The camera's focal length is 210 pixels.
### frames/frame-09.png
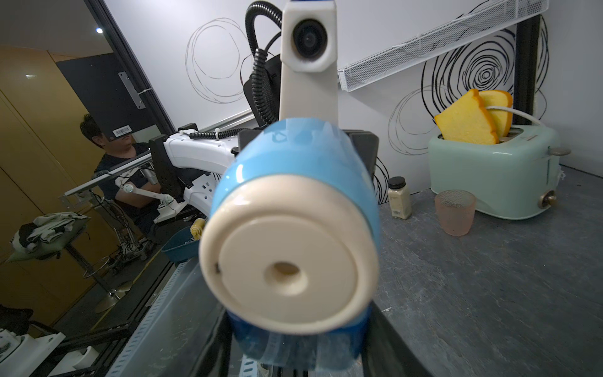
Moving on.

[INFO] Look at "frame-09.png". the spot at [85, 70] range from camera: 64.3 cm.
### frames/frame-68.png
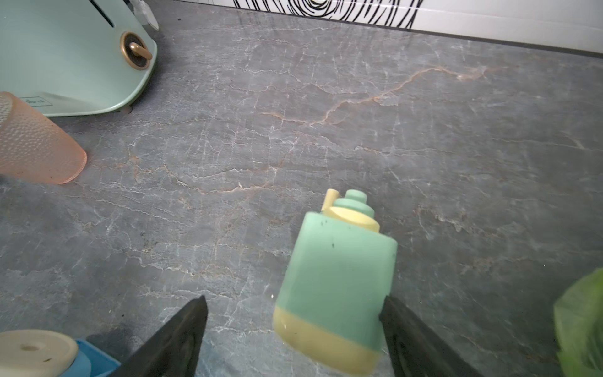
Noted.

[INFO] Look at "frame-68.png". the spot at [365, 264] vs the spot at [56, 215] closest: The spot at [365, 264].
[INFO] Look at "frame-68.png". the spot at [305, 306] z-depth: 10.0 cm.
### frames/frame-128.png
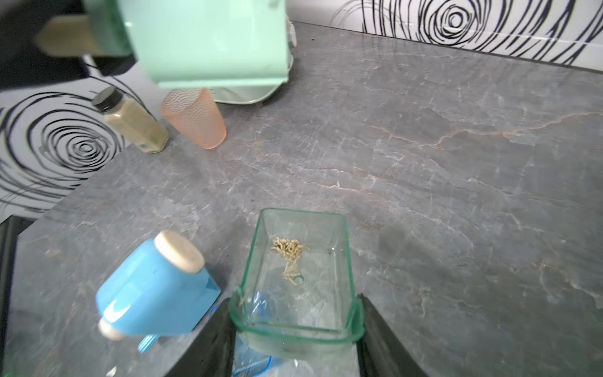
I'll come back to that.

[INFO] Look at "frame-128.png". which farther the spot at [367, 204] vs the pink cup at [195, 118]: The pink cup at [195, 118].
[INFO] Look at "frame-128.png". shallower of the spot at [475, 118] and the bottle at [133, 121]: The spot at [475, 118].
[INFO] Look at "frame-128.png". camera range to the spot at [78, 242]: 33.5 cm.
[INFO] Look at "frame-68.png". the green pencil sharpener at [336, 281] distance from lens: 10.3 cm.
